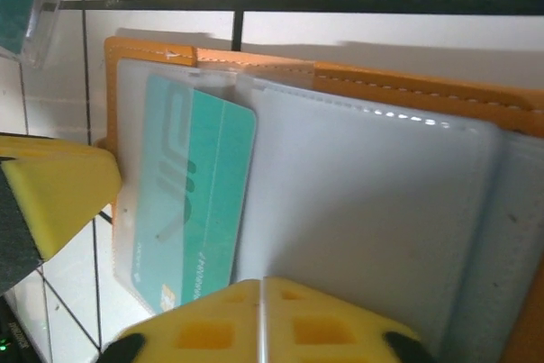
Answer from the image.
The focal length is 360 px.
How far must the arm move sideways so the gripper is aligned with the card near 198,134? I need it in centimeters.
Left 1.8 centimeters

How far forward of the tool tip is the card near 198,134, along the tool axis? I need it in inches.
1.0 inches

